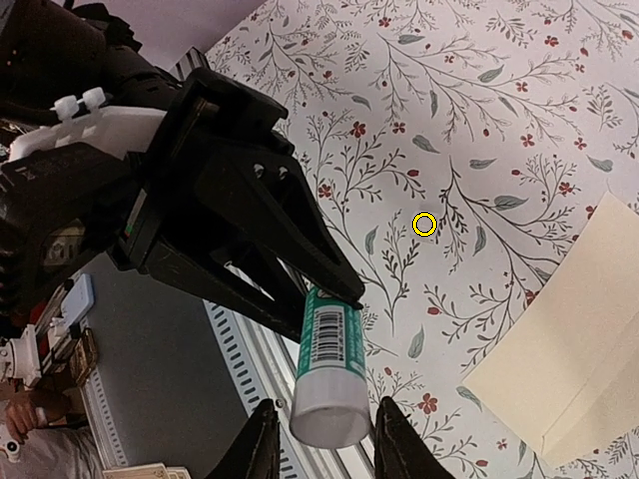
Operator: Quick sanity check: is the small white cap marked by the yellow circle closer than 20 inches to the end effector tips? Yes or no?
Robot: yes
